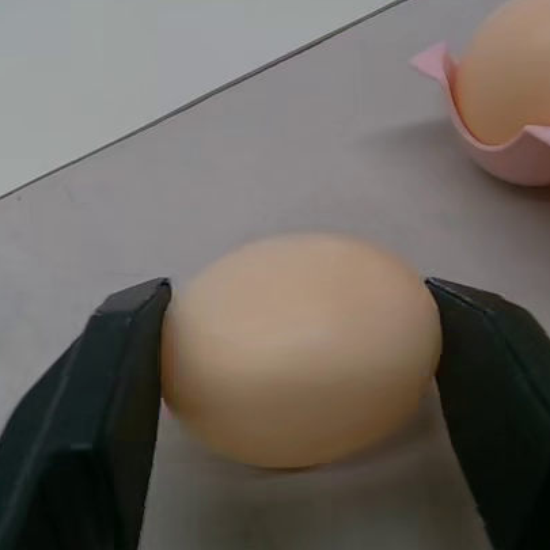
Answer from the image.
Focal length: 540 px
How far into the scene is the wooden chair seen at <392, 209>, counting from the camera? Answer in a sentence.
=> I don't see any wooden chair in this image.
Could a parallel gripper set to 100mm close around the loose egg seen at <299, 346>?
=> yes
